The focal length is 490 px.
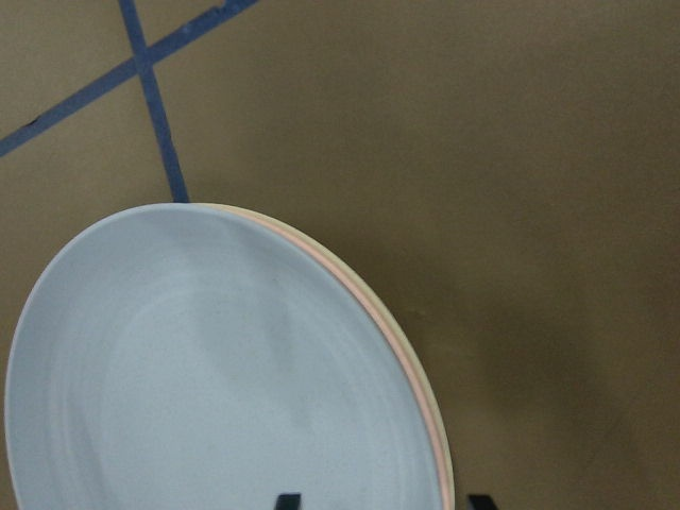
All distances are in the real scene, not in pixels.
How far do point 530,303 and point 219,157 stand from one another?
0.525ft

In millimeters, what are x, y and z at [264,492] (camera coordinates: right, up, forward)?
(-36, -112, 229)

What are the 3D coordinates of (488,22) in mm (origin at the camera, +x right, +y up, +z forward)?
(57, 90, 192)

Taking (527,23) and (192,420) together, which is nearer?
(527,23)

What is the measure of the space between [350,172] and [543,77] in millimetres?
85

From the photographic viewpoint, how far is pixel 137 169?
268 millimetres

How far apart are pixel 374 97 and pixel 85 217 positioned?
18.5 centimetres

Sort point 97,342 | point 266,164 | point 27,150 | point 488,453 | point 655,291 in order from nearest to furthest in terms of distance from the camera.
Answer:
point 655,291 < point 488,453 < point 266,164 < point 97,342 < point 27,150

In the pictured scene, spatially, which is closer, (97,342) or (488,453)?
(488,453)

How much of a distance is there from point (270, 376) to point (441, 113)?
137 mm

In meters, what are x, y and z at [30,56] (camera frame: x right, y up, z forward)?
(-0.188, 0.119, 0.296)

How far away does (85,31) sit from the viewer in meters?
0.28

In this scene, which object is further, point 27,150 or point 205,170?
point 27,150

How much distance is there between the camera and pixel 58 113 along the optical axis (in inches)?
11.39

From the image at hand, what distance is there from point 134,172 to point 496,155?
0.623ft

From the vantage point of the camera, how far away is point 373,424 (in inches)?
7.85

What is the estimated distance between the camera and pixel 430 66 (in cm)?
20.2

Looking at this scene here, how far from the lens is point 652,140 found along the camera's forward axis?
17.3 cm

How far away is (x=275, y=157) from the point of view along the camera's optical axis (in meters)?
0.23

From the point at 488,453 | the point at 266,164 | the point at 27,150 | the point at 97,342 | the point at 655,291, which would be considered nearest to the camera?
the point at 655,291

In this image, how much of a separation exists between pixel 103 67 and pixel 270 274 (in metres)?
0.16

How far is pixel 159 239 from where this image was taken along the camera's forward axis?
0.23 m

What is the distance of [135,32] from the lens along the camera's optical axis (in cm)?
26.2
